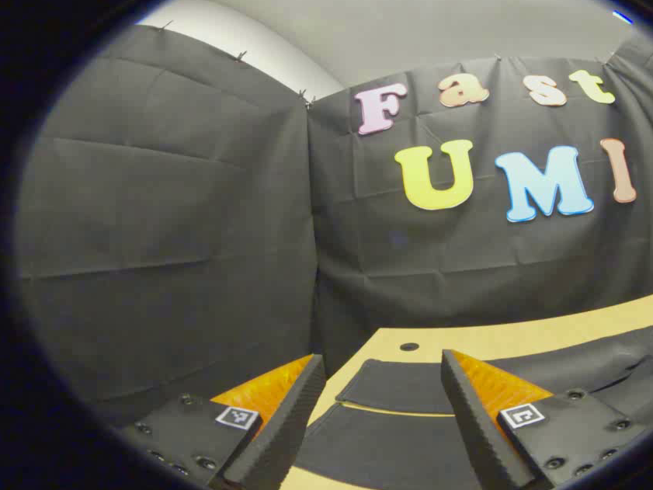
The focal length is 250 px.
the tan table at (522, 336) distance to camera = 53.7 cm
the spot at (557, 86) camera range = 51.3 cm
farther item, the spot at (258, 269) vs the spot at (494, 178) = The spot at (258, 269)
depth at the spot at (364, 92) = 127.4 cm
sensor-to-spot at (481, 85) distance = 80.8 cm
